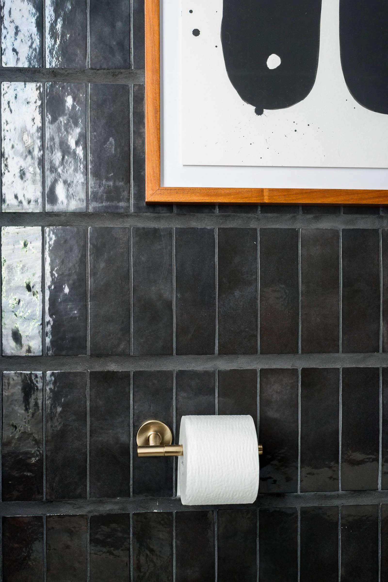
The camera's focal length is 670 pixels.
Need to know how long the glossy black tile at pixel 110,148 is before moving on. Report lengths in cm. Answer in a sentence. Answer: The longest measurement of the glossy black tile at pixel 110,148 is around 18.4 cm.
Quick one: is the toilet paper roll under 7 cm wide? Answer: No
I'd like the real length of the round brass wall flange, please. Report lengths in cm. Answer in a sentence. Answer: Based on the photo, the length of the round brass wall flange is estimated at 4.9 cm.
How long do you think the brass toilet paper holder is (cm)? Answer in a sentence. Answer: The physical length of the brass toilet paper holder comes to roughly 18.3 cm.
